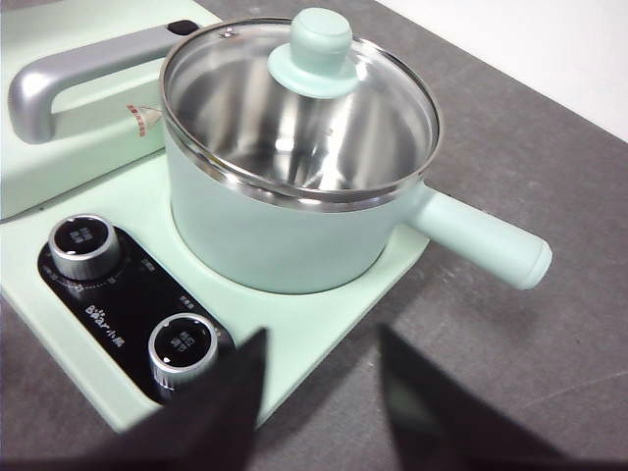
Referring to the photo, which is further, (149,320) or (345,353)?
(345,353)

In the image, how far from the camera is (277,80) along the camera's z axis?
9.31 inches

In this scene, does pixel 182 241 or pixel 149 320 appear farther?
pixel 182 241

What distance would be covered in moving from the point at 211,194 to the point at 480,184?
1.086 feet

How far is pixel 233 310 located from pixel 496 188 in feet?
1.077

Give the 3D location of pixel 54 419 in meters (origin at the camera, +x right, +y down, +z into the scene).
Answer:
(-0.153, 0.106, 0.254)

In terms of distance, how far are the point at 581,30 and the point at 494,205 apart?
0.292 m

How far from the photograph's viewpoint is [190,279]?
26.5cm

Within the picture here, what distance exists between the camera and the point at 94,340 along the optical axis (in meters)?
0.231

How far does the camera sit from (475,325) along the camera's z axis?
0.353 meters

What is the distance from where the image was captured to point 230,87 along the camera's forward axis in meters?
0.262

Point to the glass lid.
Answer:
(299,109)

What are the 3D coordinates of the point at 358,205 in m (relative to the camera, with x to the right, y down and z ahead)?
(0.018, -0.014, 0.217)

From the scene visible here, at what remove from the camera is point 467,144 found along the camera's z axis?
20.05 inches

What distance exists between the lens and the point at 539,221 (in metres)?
0.448

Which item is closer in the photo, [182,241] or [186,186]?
[186,186]

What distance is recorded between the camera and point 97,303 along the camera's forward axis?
0.794 ft

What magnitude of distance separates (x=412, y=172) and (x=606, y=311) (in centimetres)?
26.9
